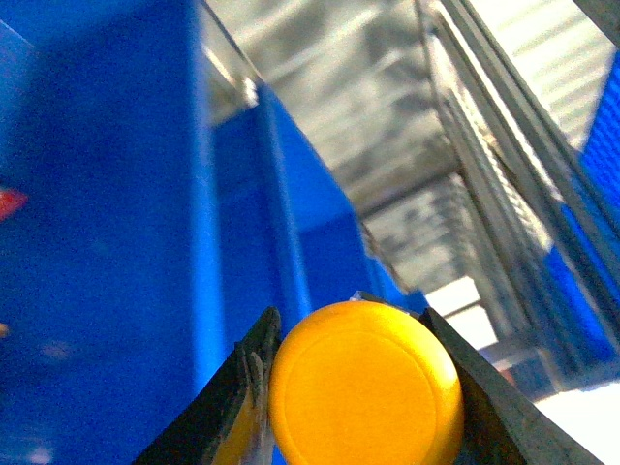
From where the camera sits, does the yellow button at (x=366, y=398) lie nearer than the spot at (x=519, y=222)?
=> Yes
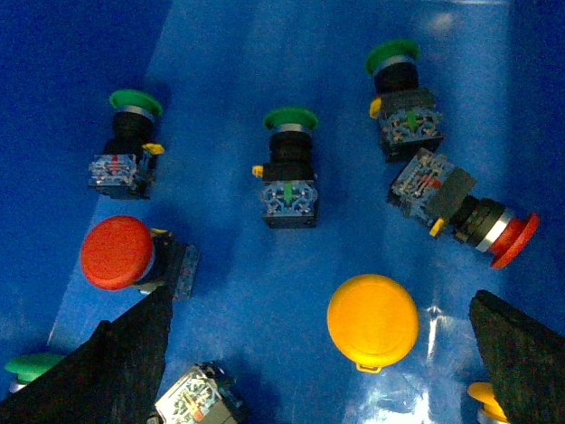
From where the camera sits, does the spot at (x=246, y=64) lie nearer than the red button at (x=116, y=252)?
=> No
